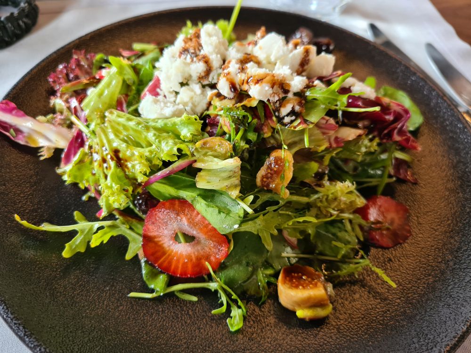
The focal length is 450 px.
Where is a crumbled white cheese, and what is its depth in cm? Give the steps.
Location: (187, 74)
Edge pixels: (158, 117), (218, 28)
Size in the image = sqrt((218 - 158)**2 + (117 - 28)**2) = 107 px
True size ~ 5.3 cm
Depth = focal length * true size / size in the image = 450 * 5.3 / 107 = 22.3 cm
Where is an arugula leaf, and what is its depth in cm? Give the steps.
Location: (92, 234)
Edge pixels: (14, 218), (142, 239)
Size in the image = sqrt((142 - 14)**2 + (239 - 218)**2) = 130 px
True size ~ 5.9 cm
Depth = focal length * true size / size in the image = 450 * 5.9 / 130 = 20.4 cm
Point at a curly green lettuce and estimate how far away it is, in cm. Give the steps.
Location: (128, 155)
Edge pixels: (68, 183), (198, 119)
Size in the image = sqrt((198 - 68)**2 + (183 - 119)**2) = 145 px
True size ~ 6.7 cm
Depth = focal length * true size / size in the image = 450 * 6.7 / 145 = 20.8 cm
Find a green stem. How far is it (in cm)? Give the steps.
Location: (175, 288)
Edge pixels: (127, 296), (217, 283)
Size in the image = sqrt((217 - 127)**2 + (296 - 283)**2) = 91 px
True size ~ 4.0 cm
Depth = focal length * true size / size in the image = 450 * 4.0 / 91 = 19.8 cm
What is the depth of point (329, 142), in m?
0.227
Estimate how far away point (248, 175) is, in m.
0.217
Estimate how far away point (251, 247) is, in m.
0.211
